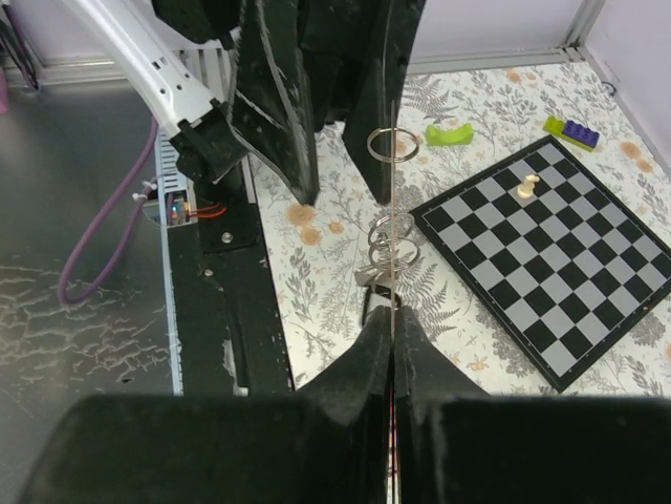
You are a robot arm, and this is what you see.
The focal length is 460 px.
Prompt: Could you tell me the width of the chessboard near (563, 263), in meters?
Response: 0.311 m

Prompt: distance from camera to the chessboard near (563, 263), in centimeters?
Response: 65.4 cm

